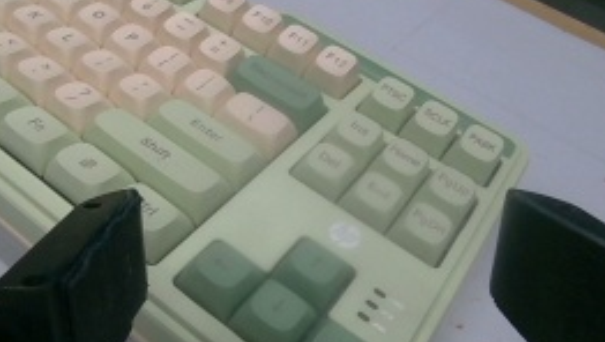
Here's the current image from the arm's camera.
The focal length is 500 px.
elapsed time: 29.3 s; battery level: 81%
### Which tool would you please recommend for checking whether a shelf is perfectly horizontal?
A spirit level.

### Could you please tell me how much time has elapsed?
29.3 s

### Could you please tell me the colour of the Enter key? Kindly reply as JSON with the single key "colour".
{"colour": "light green"}

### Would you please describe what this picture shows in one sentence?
A green and cream computer keyboard rests on a pale surface, with the dark jaws of a gripper visible at the left and right edges.

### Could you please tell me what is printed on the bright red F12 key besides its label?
The F12 key is cream or pale pink, not red.

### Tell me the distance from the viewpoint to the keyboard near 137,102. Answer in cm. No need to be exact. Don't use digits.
seventeen centimetres

